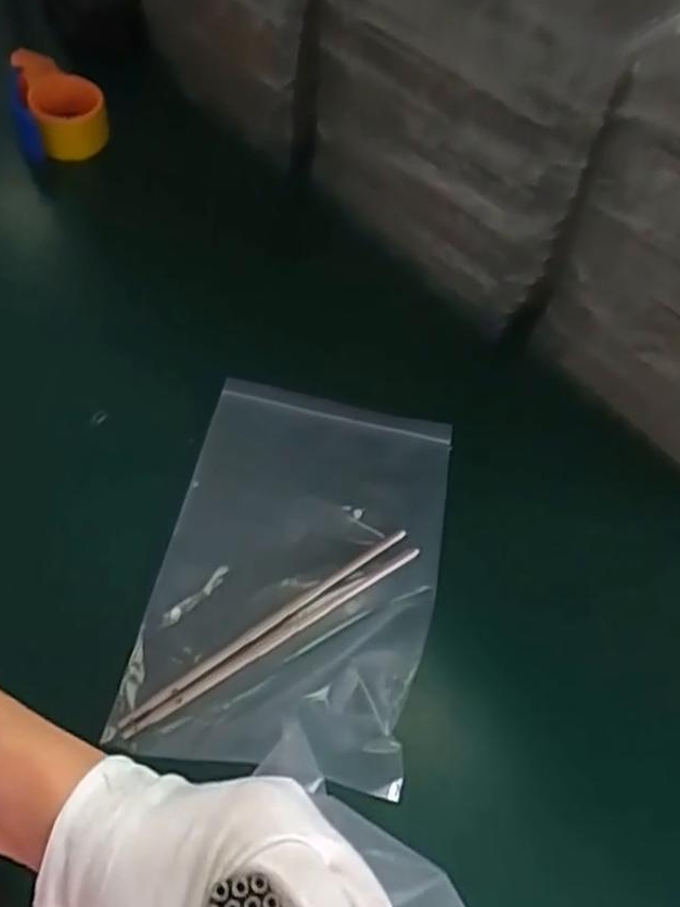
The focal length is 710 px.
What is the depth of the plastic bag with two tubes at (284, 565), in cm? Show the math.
Edge pixels: (322, 399), (251, 763)
Physical span ≈ 28.4 cm
Apparent span = sqrt((322 - 251)^2 + (763 - 399)^2) = 371 px
Distance from the camera = focal length * physical span / apparent span = 710 * 28.4 / 371 = 54.4 cm
